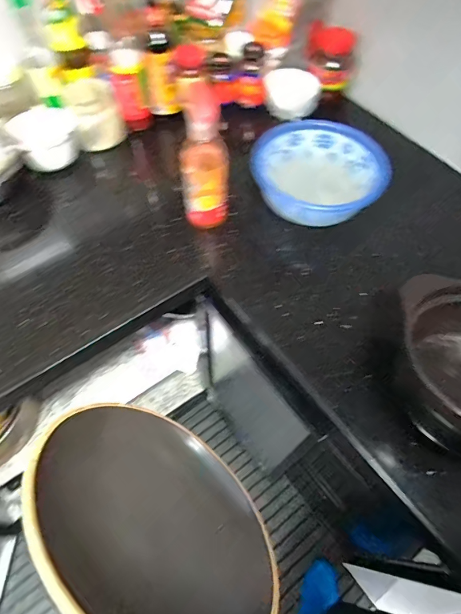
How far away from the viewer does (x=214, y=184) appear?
2.141 feet

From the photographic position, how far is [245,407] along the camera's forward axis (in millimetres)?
1181

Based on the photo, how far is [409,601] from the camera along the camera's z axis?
0.969m

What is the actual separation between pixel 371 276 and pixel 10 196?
0.681 m

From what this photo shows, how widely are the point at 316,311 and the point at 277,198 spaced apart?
0.712 ft

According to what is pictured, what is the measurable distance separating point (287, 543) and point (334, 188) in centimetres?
96.5

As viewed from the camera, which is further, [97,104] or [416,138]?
[416,138]

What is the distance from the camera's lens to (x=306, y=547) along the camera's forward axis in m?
1.090

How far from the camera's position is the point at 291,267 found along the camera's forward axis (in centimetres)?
71.9

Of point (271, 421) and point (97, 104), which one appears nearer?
point (97, 104)

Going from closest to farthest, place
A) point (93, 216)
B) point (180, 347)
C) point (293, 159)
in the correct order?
point (293, 159)
point (93, 216)
point (180, 347)

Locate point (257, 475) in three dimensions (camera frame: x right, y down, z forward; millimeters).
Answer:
(81, 507, 1165)

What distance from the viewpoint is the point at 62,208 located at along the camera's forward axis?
844 mm

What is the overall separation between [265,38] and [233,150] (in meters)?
0.248

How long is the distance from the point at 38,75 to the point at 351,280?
72.2cm

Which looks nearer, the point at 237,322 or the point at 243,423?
the point at 237,322

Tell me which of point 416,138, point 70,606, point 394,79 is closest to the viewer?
point 70,606

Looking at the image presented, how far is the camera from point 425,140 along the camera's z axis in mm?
1430

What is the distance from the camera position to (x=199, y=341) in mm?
1015

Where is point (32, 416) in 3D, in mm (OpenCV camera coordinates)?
(-458, 254, 900)

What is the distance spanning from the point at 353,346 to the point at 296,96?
1.947 feet

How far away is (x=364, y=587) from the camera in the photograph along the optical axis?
1.022 meters

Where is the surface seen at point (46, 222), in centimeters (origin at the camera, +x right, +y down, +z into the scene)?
(-38.6, -17.8, 81.6)
